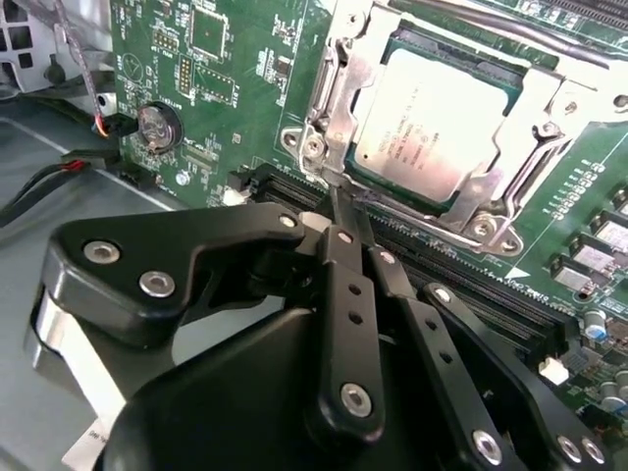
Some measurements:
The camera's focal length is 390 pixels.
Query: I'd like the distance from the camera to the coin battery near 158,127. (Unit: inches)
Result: around 7.1 in
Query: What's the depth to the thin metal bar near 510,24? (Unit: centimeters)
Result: around 10.8 cm
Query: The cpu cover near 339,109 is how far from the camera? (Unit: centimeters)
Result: around 13.7 cm
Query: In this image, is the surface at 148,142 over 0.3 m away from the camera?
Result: no
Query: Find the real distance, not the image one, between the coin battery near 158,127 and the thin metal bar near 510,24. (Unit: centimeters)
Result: around 14.7 cm
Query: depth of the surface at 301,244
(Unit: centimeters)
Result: around 11.4 cm
